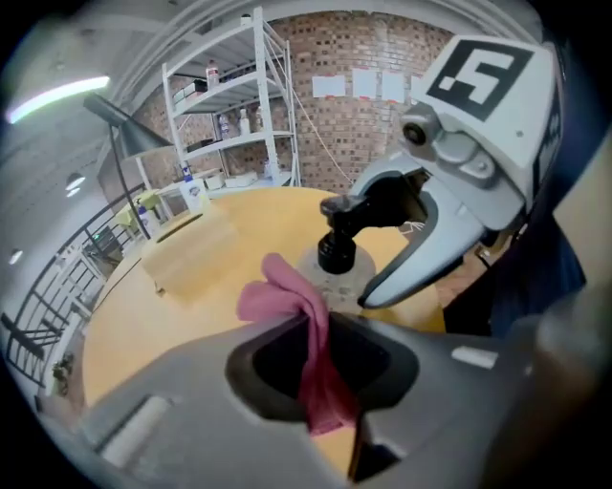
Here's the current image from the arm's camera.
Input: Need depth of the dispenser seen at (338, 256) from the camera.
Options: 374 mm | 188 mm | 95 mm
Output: 95 mm
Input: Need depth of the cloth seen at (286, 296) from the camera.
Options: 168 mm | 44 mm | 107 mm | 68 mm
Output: 107 mm
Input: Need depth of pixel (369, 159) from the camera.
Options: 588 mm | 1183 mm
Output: 1183 mm
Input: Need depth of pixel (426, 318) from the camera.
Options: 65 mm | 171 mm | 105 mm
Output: 171 mm
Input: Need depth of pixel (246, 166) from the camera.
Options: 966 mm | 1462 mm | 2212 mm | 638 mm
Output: 1462 mm
